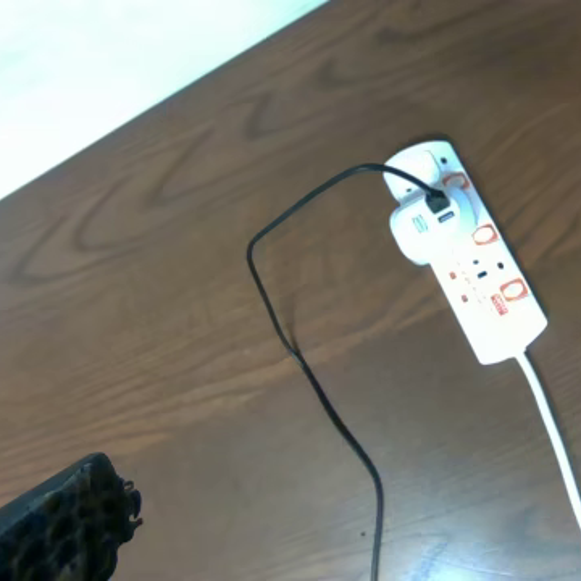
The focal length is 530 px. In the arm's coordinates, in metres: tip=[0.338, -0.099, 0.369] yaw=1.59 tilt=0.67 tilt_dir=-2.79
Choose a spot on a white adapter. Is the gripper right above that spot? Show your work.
White adapter: at (451, 239)
Going straight down, the gripper lands at: (477, 414)
Offset right in the picture ≈ -0.013 m
Offset up in the picture ≈ 0.141 m
Picture right, in the arm's axes = (cos(yaw), sin(yaw)) = (cos(1.59), sin(1.59)) = (-0.019, 1.000)
Picture up, in the arm's axes = (-sin(yaw), cos(yaw)) = (-1.000, -0.019)
Move = offset right × picture right + offset up × picture up = -0.013 × (-0.019, 1.000) + 0.141 × (-1.000, -0.019) = (-0.141, -0.016) m
Target = tip + move = (0.338, -0.099) + (-0.141, -0.016) = (0.197, -0.115) m
Distance to move = √((-0.141)² + (-0.016)²) = 0.142 m
Lined up (within 0.02 m)? 0.142 ≥ 0.02, so no
